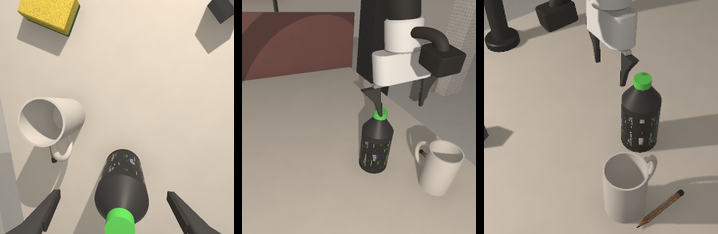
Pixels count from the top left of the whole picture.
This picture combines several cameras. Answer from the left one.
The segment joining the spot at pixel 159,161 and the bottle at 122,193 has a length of 14.3 centimeters.
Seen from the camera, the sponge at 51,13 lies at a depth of 25.5 centimeters.
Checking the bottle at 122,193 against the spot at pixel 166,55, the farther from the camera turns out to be the spot at pixel 166,55.
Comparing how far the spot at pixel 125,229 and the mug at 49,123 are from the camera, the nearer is the spot at pixel 125,229.
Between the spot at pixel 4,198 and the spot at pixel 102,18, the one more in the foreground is the spot at pixel 102,18.
